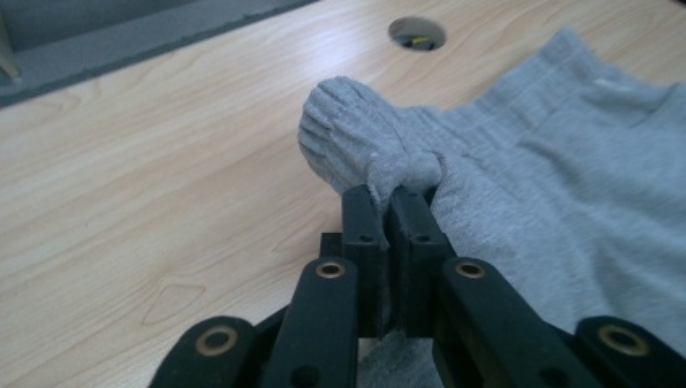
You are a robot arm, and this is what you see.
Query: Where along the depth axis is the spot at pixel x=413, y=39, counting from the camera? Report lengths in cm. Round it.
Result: 30 cm
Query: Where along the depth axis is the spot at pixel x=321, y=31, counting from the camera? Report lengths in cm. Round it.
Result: 29 cm
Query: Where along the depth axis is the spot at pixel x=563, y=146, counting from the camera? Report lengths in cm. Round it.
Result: 22 cm
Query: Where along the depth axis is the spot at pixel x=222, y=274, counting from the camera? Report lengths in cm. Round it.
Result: 18 cm
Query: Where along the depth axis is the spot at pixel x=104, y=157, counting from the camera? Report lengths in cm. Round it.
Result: 21 cm
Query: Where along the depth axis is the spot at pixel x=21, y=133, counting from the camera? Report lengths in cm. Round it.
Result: 22 cm
